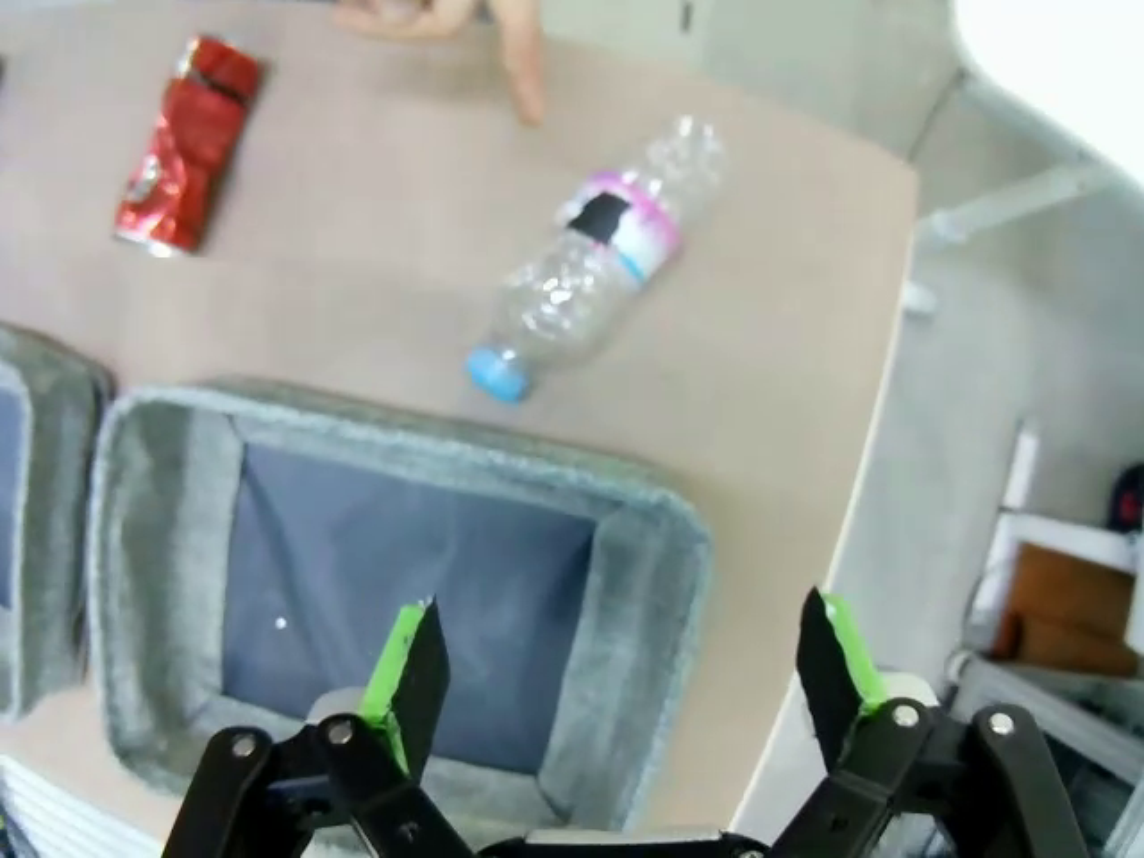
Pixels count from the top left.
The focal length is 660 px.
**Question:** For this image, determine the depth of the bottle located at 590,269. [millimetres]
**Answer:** 301 mm.

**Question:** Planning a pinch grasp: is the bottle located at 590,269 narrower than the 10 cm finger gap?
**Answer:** Yes.

